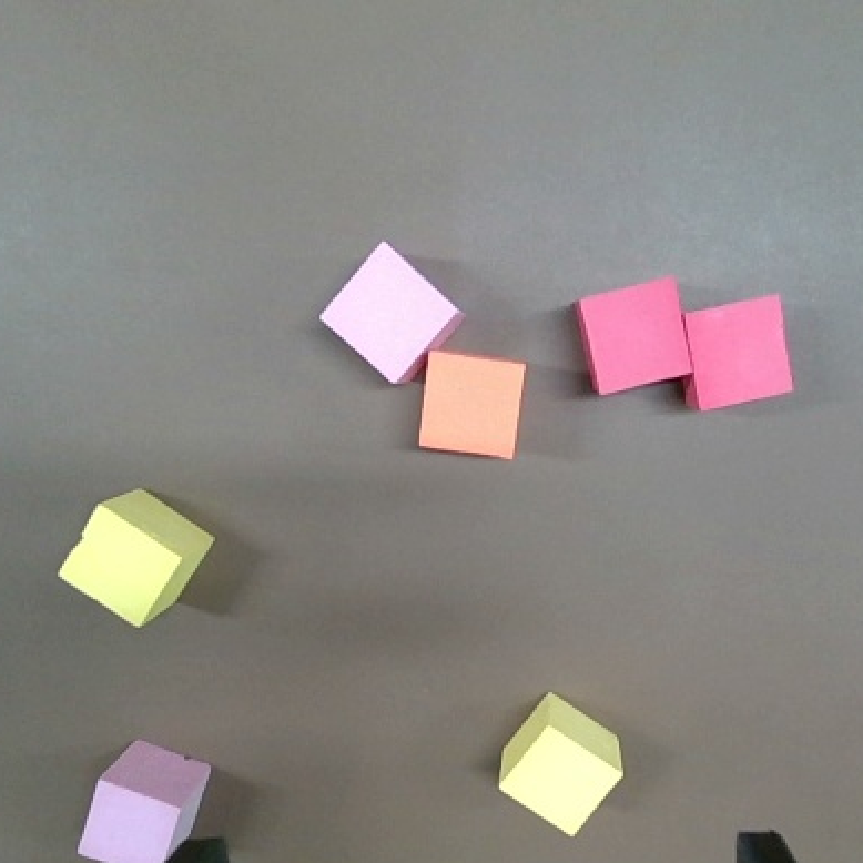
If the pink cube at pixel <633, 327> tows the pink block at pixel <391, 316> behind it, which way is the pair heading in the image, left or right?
right
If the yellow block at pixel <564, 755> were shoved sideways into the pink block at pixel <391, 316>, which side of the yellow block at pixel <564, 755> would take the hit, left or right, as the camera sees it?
left
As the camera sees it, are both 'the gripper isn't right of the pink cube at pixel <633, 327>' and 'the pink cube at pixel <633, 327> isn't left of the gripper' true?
yes
